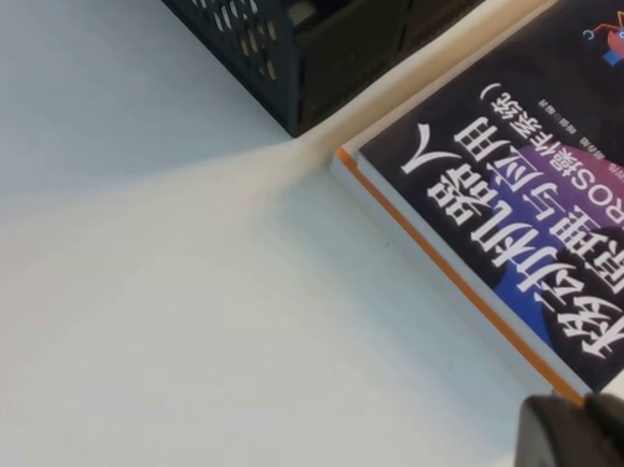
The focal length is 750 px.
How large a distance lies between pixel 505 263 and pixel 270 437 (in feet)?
0.505

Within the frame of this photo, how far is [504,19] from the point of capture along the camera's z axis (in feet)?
1.669

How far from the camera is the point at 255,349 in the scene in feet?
1.366

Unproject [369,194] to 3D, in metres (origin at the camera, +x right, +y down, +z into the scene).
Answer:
(0.033, -0.022, 0.431)

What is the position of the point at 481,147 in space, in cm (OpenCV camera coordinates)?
(9.4, -4.8, 42.3)

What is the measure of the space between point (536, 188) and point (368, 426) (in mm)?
157

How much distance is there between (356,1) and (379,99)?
90 millimetres

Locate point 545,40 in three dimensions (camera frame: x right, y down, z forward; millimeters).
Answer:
(135, -112, 450)

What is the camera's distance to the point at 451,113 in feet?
1.415

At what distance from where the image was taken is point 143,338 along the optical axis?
0.419 meters

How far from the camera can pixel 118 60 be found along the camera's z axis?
19.60 inches

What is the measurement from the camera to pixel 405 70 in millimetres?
492

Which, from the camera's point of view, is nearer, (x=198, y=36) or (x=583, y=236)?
(x=583, y=236)

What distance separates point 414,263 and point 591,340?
10.3cm

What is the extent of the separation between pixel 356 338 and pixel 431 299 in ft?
0.162

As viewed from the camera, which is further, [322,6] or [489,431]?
[322,6]

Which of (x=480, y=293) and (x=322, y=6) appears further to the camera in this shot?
(x=322, y=6)

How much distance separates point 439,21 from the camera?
485 mm

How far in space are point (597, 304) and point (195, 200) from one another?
0.760ft

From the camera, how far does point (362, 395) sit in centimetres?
40.7

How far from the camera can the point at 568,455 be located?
0.298 feet
